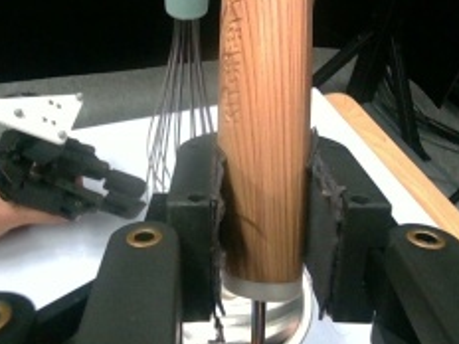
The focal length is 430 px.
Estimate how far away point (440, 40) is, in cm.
141.0
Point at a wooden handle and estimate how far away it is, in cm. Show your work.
Location: (264, 93)
Opposite edges: (220, 106), (309, 108)
Span in the image = √((309 - 220)² + (108 - 106)²) = 89 px
Actual span ≈ 2.0 cm
Distance from the camera = focal length × actual span / span in the image = 430 × 2.0 / 89 = 9.7 cm
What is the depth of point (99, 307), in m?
0.056
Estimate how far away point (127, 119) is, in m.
1.436
